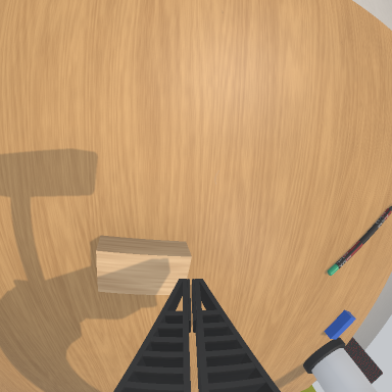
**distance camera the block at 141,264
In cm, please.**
It's 12.6 cm away.

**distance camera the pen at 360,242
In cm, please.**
It's 19.8 cm away.

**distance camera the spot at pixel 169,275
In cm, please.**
It's 13.4 cm away.

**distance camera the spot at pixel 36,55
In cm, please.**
It's 8.8 cm away.

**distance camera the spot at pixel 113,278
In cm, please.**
It's 12.5 cm away.

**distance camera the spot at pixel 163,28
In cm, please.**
It's 10.1 cm away.

